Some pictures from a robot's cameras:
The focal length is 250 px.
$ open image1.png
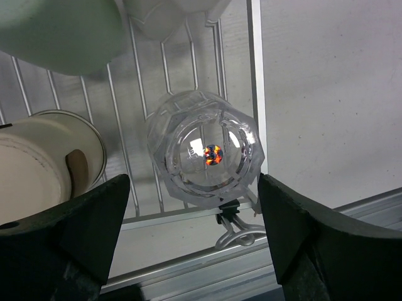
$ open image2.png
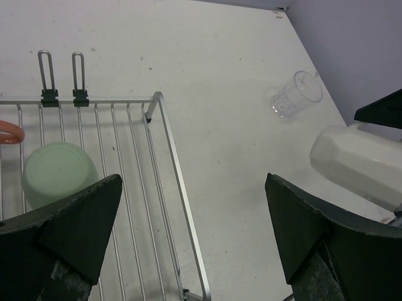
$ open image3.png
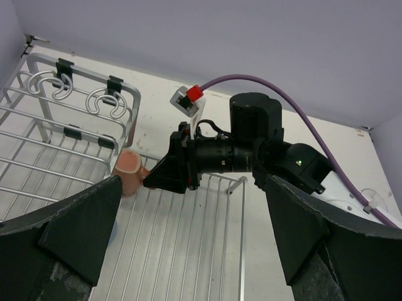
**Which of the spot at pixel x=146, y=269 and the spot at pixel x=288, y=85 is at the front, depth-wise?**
The spot at pixel x=146, y=269

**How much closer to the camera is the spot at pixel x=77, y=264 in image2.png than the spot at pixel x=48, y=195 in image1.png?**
3.6 cm

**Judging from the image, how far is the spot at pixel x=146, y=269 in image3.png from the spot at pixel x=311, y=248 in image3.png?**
Around 43.5 cm

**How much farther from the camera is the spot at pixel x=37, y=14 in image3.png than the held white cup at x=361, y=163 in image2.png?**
31.0 cm

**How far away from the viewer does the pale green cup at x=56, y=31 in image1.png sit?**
Around 11.7 cm

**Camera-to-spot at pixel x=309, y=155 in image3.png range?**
Around 32.7 cm

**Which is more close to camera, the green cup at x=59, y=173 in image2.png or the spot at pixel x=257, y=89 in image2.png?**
The green cup at x=59, y=173 in image2.png

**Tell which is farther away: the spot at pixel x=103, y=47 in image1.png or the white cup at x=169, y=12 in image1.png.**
The spot at pixel x=103, y=47 in image1.png

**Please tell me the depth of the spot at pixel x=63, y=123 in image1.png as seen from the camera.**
Around 17.7 cm

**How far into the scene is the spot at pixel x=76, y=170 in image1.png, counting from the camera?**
Around 15.5 cm

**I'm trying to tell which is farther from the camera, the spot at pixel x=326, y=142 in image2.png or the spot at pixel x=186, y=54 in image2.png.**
The spot at pixel x=186, y=54 in image2.png

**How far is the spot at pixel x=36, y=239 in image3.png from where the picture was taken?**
Around 7.6 cm

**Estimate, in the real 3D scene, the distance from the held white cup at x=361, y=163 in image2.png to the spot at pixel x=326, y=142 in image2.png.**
Around 4.6 cm

